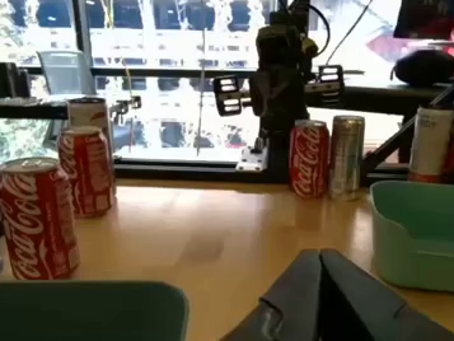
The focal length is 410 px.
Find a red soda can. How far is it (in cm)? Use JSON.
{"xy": [82, 141], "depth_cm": 56.6}
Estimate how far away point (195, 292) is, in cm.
42.2
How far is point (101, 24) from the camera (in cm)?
297.0
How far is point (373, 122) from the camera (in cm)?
109.2
